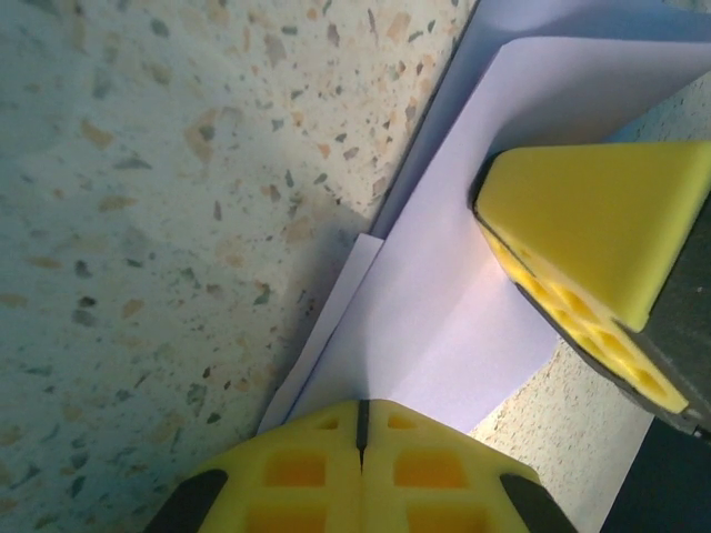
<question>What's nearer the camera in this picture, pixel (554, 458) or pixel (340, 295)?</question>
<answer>pixel (340, 295)</answer>
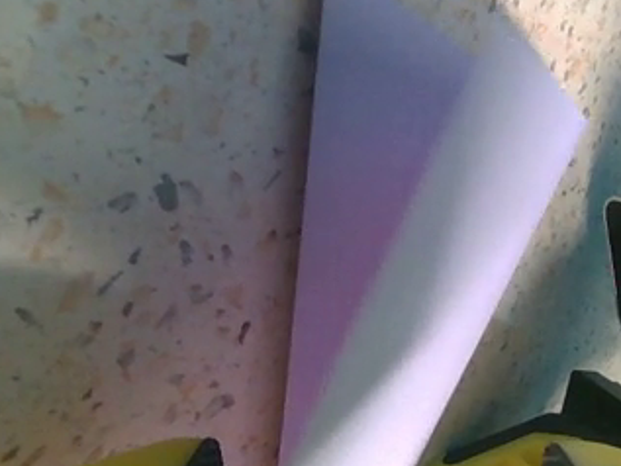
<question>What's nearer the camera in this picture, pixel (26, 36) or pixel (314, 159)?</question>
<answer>pixel (26, 36)</answer>
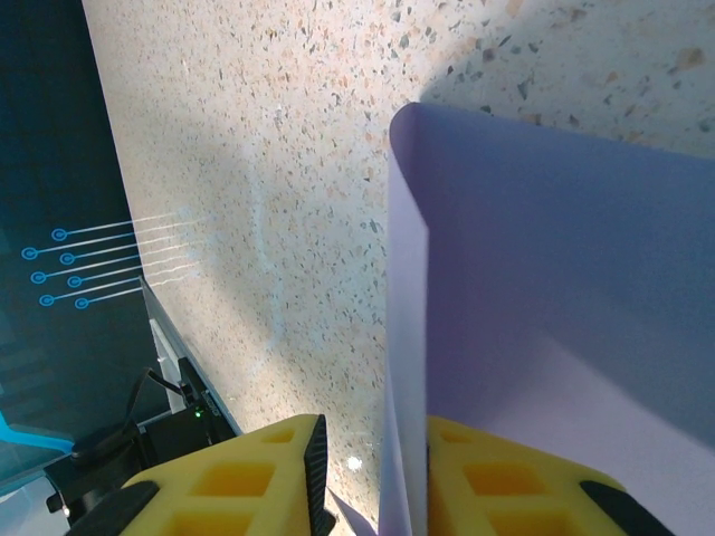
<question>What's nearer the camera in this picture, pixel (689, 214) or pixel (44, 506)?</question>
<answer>pixel (689, 214)</answer>
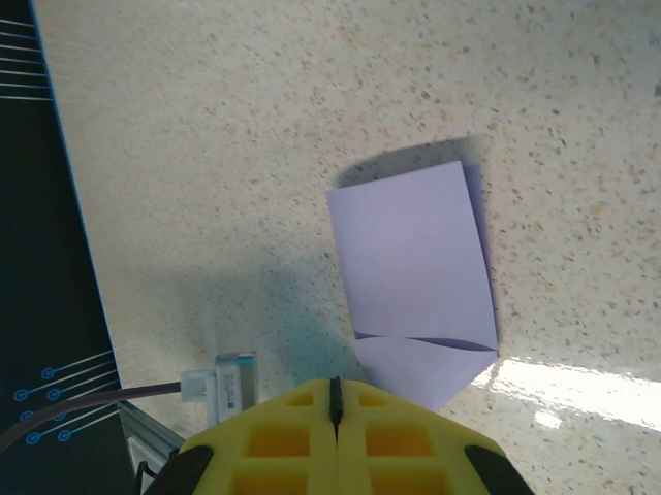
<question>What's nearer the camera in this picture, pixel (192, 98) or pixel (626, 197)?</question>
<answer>pixel (626, 197)</answer>
